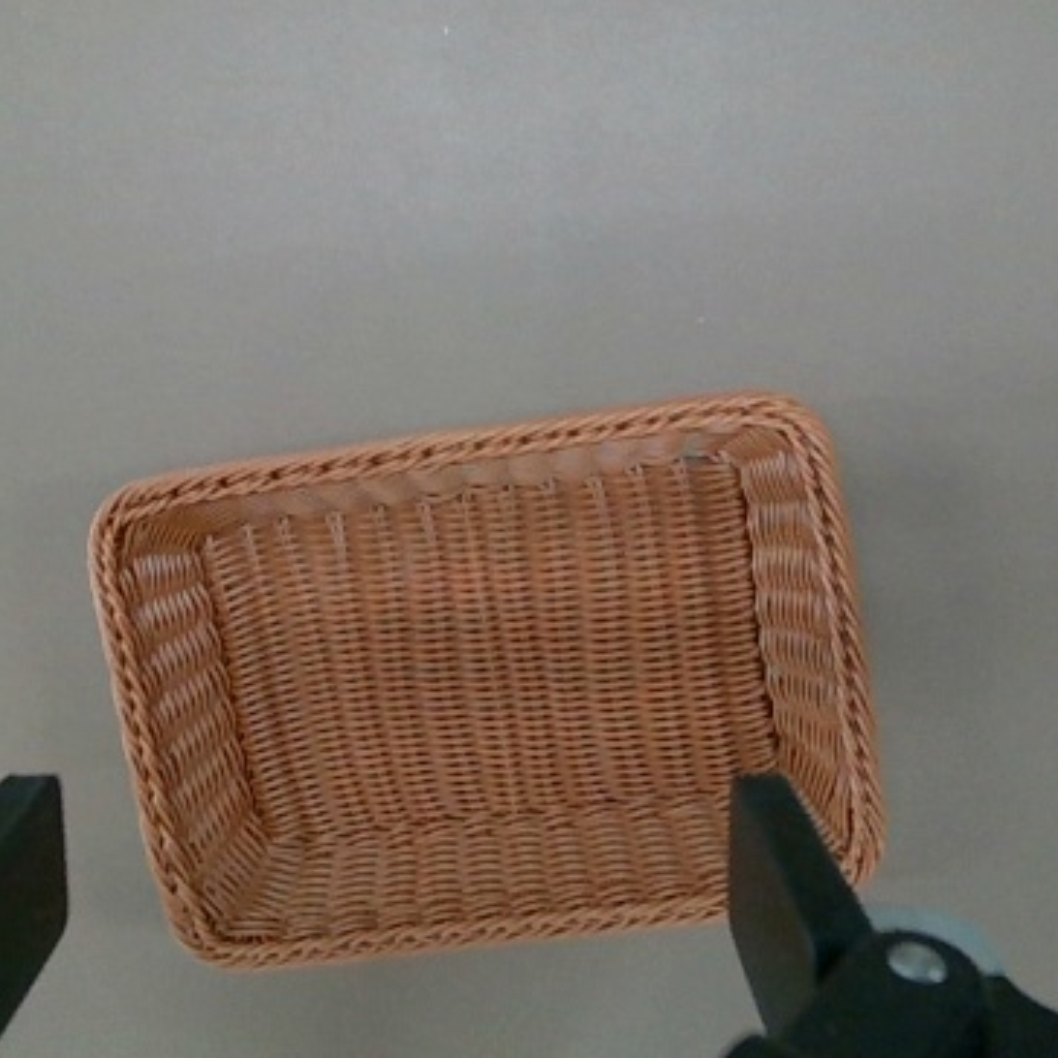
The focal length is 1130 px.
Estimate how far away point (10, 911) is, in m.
0.133
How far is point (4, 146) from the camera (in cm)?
56.4
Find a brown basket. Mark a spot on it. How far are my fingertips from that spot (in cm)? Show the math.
Where the fingertips would meet: at (400, 799), depth: about 16.4 cm
Brown basket: at (451, 681), depth: about 57.2 cm
Ahead = object depth - fingertip depth = 57.2 - 16.4 = 40.8 cm
Right of the fingertips: about 0.1 cm
Down from the fingertips: about 9.4 cm
Straight-line distance = sqrt(ahead^2 + right^2 + down^2) = sqrt(40.8^2 + 0.1^2 + 9.4^2) = 41.9 cm
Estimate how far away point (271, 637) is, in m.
0.575
